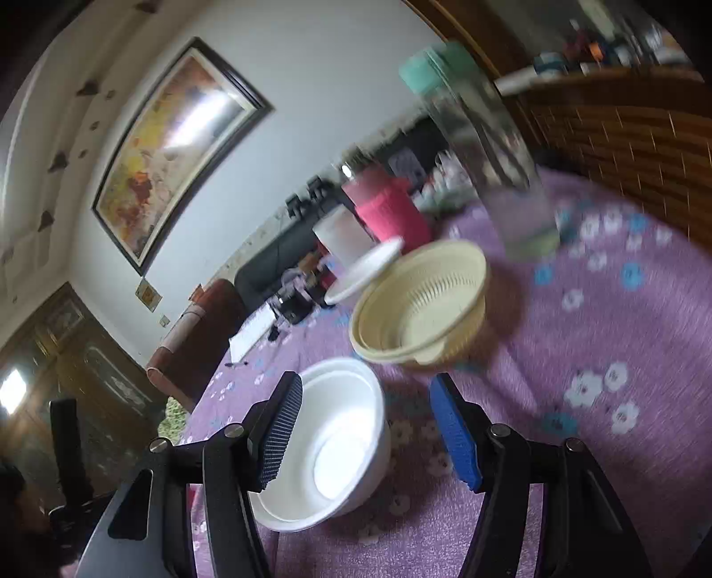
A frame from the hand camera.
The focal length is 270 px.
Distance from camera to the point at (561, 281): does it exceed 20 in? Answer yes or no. No
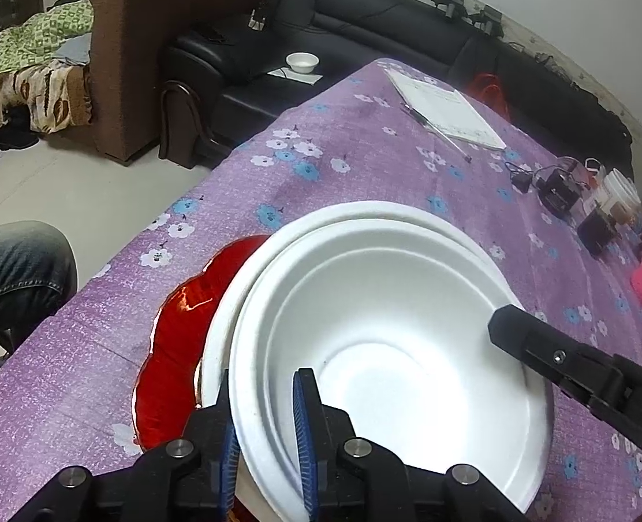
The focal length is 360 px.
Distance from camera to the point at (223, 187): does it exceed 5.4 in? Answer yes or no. Yes
